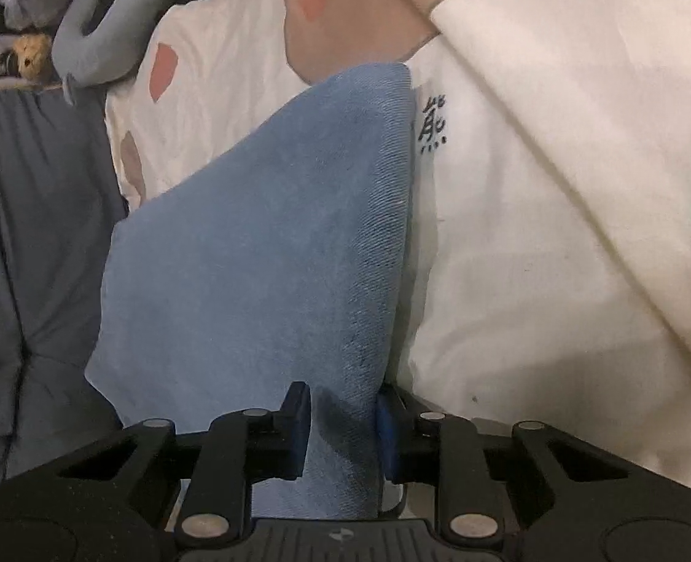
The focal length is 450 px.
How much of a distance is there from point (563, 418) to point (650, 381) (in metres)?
0.027

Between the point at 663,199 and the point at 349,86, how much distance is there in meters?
0.117

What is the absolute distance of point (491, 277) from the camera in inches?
5.53

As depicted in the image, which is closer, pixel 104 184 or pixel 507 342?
pixel 507 342

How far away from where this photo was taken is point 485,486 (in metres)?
0.067

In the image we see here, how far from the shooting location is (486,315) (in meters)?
0.137

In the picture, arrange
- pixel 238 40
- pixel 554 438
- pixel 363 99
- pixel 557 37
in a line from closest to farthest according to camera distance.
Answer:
pixel 554 438 < pixel 557 37 < pixel 363 99 < pixel 238 40

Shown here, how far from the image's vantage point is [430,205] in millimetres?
165

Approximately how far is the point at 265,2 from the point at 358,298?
328 millimetres

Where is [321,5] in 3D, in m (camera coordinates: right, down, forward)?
(-0.015, -0.180, 0.258)

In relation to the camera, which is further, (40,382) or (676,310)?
(40,382)

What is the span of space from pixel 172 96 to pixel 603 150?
0.511m

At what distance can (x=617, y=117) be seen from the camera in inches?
4.21

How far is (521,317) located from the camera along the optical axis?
0.413ft

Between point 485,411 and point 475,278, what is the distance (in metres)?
0.043

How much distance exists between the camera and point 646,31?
96mm

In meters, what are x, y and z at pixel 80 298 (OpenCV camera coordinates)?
(-0.451, 0.028, 0.678)

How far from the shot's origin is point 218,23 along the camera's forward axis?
1.461 ft

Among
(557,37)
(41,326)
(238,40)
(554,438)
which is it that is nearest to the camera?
(554,438)

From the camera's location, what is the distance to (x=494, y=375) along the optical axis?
0.422 feet

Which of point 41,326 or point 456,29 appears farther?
point 41,326

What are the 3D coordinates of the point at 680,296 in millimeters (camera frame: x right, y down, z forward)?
(81, 3, 88)

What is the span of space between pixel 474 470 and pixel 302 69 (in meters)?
0.265
